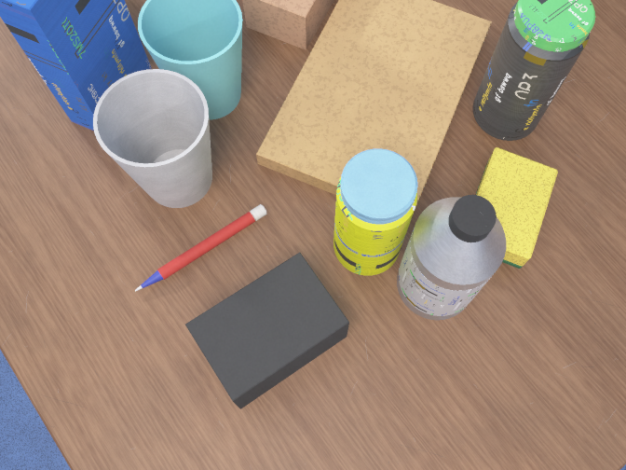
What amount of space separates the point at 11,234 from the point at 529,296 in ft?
1.523

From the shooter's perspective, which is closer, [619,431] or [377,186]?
[377,186]

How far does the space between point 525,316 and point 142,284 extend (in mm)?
336

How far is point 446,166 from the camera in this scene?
606mm

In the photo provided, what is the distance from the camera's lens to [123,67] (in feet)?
1.963

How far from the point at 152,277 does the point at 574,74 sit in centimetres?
46.4

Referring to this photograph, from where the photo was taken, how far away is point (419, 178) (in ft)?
1.898

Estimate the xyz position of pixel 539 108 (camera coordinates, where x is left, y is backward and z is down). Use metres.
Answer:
(-0.203, -0.560, -0.113)

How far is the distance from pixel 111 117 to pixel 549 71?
0.356 meters

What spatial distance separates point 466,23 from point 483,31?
19 millimetres

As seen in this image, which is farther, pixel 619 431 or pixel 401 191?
pixel 619 431

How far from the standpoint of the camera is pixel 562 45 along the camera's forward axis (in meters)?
0.478

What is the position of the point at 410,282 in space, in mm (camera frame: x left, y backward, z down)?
(-78, -508, 38)

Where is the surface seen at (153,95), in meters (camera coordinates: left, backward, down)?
(0.133, -0.542, -0.116)

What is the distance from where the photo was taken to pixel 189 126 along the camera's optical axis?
57.3cm

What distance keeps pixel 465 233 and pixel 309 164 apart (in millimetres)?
206

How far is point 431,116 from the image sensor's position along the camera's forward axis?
60.2cm

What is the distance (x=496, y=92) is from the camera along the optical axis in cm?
55.8

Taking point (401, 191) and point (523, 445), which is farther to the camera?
point (523, 445)

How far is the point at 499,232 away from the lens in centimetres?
45.6

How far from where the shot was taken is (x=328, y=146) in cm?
59.1
